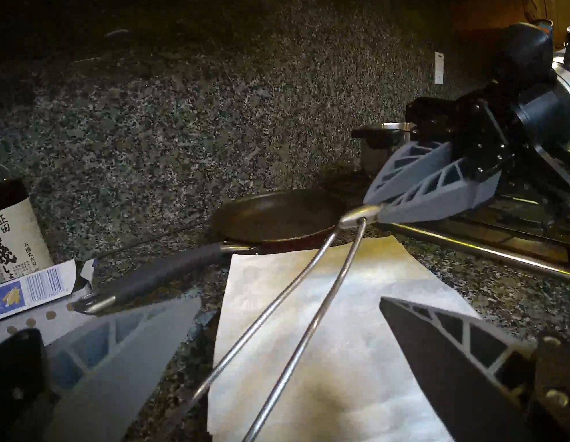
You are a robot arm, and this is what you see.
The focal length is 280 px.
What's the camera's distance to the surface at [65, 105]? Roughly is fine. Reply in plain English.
330 millimetres.
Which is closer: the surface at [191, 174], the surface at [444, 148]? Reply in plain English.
The surface at [444, 148] is the nearer one.
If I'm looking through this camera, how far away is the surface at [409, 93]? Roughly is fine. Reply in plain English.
Roughly 836 millimetres from the viewpoint.
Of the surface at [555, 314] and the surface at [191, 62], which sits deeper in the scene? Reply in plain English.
My answer is the surface at [191, 62].
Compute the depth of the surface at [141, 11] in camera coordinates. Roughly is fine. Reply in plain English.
Roughly 354 millimetres.
